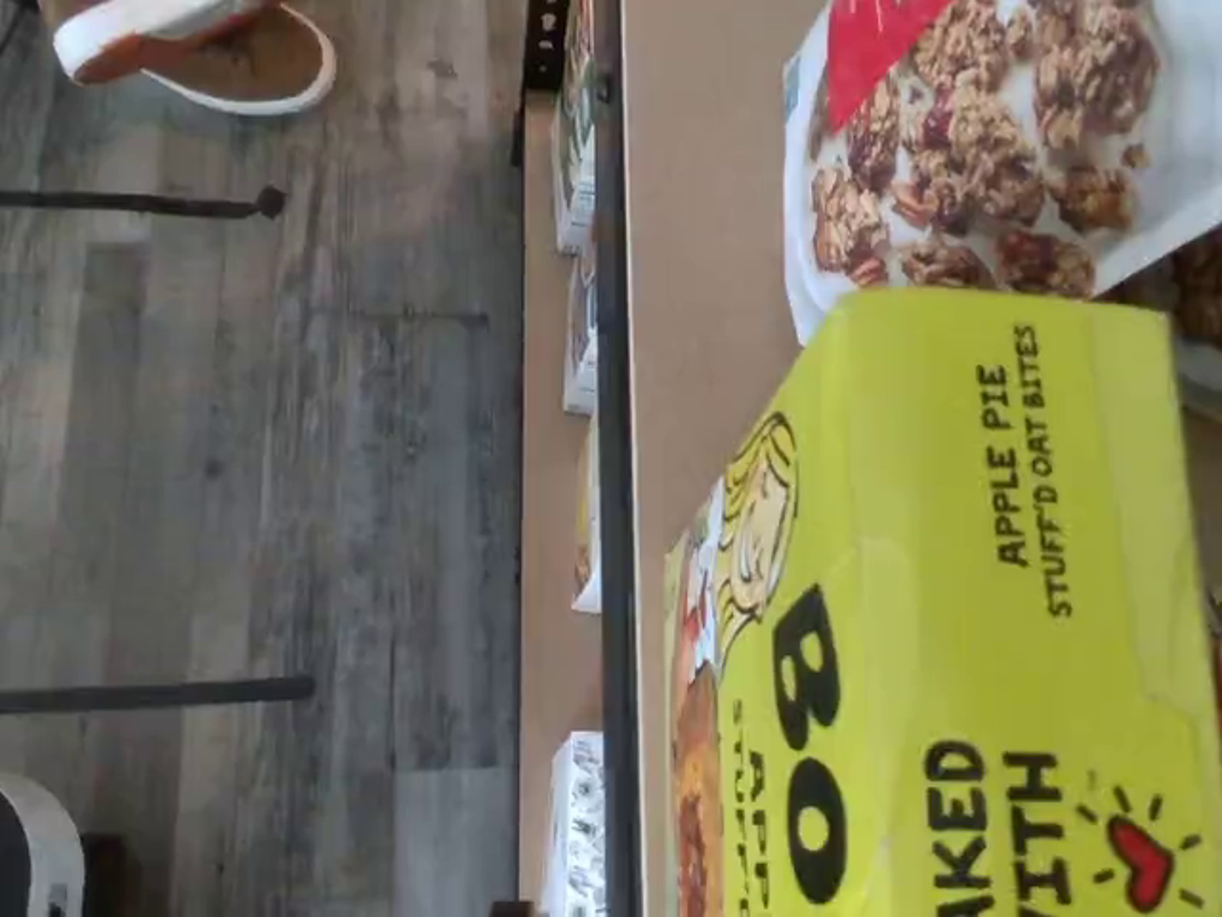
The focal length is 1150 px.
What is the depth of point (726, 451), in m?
0.32
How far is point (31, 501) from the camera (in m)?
1.01
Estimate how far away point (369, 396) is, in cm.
108.3
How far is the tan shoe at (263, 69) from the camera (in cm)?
111.8
